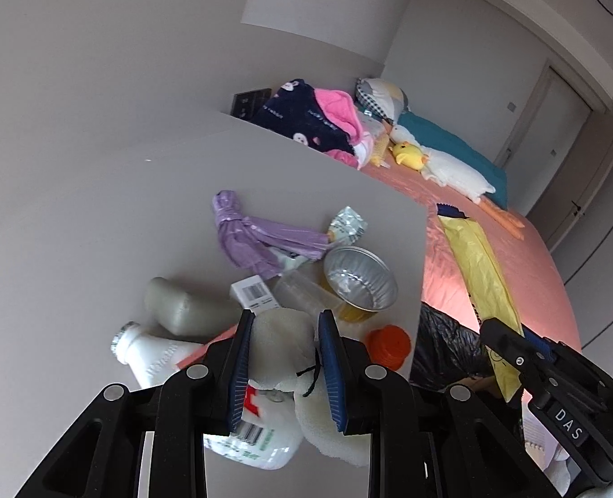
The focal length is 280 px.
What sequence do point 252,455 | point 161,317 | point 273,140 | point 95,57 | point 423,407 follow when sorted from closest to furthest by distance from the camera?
point 423,407, point 252,455, point 161,317, point 95,57, point 273,140

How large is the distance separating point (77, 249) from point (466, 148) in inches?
85.81

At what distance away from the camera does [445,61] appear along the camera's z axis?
6.797ft

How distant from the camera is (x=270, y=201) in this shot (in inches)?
14.33

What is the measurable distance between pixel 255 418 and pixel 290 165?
1.281 feet

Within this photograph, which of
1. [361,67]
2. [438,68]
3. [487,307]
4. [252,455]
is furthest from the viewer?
[438,68]

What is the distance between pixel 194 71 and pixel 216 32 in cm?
8.8

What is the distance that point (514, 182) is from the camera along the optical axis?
317.4cm

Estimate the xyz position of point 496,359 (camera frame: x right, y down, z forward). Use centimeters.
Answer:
(12.5, 7.0, 13.9)

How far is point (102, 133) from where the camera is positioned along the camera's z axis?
295mm

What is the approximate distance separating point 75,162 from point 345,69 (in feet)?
4.53

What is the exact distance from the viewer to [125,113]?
0.32 metres

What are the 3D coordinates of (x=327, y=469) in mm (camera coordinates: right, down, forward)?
(19, 165, 161)

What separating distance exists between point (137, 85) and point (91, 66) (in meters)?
0.10

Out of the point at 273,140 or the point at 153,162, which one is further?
the point at 273,140

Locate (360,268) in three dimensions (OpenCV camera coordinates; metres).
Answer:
(0.061, 0.021, 0.307)

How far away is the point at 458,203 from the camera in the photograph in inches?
54.72

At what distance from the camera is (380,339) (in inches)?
8.90

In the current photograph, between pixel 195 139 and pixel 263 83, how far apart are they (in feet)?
1.10

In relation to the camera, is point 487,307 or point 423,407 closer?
point 423,407

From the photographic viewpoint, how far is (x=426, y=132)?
1673 millimetres

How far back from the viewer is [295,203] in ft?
1.25
